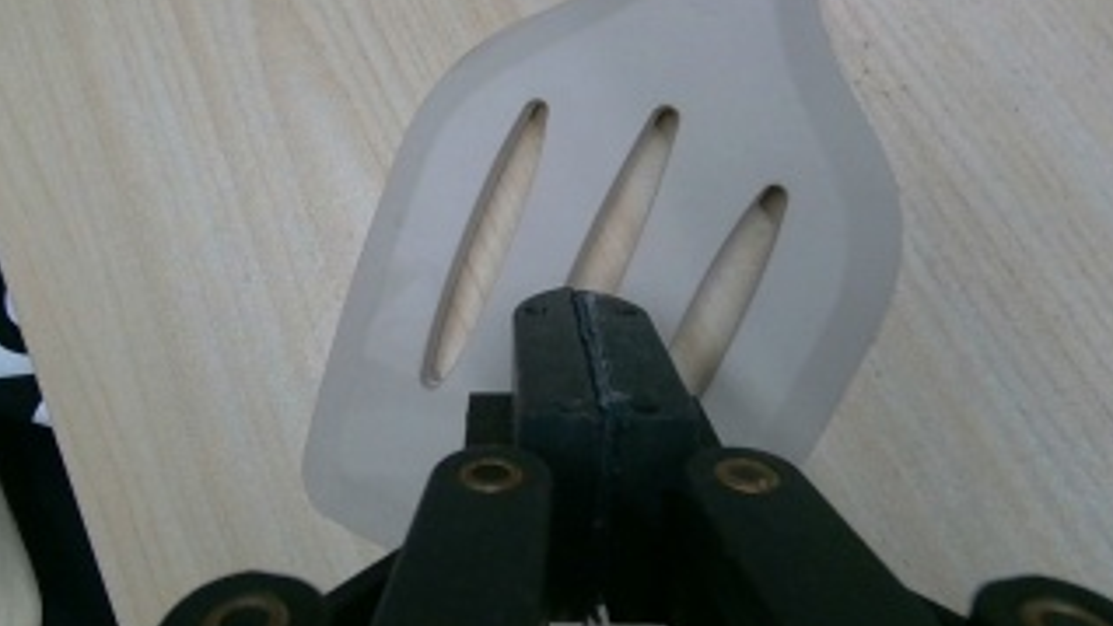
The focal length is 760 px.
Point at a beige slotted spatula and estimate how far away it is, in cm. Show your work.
Position in the image: (680, 57)
Endpoints: (362, 257), (876, 148)
Size in pixels = √((876 - 362)² + (257 - 148)²) = 525 px
Physical size ≈ 8.1 cm
Depth = focal length · physical size / size in pixels = 760 · 8.1 / 525 = 11.7 cm
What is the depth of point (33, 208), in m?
0.14
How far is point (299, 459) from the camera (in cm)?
12.2
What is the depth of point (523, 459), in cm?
7.1
